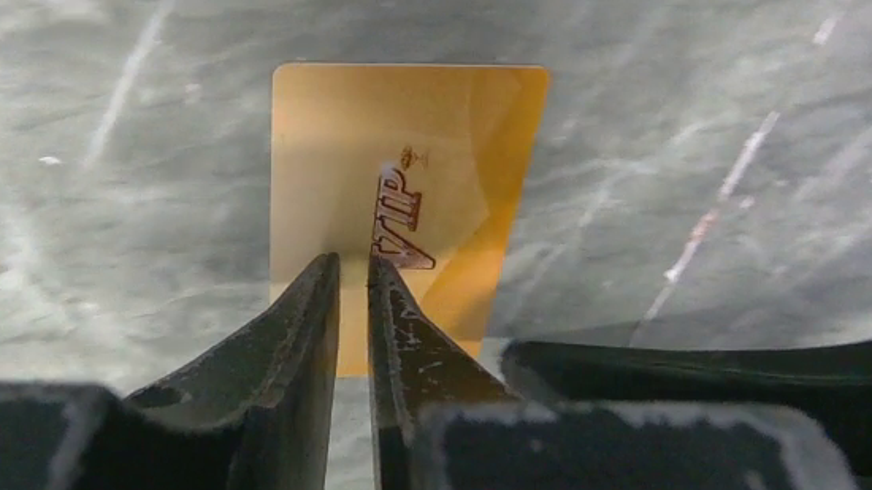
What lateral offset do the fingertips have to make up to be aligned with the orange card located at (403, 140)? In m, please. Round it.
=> About 0.01 m to the right, I think.
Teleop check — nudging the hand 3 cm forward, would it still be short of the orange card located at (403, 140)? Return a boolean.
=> false
